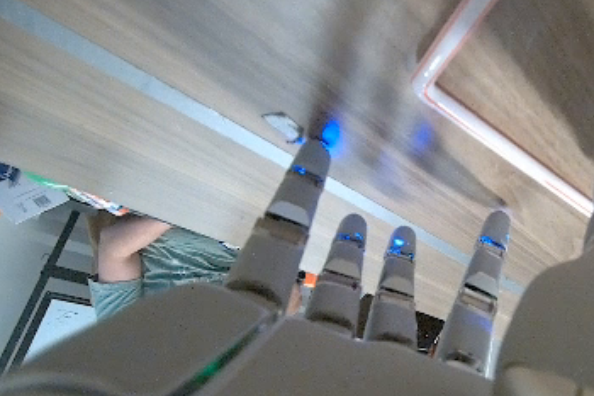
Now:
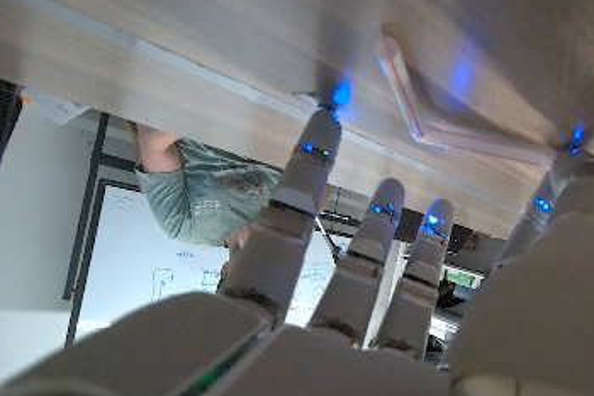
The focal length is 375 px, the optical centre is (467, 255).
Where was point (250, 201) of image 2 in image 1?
hidden
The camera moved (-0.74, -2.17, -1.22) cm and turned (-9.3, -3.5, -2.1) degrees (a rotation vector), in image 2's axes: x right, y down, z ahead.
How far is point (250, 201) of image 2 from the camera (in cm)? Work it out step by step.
In image 1: hidden, so can't triangulate
Depth by eye: about 138.5 cm
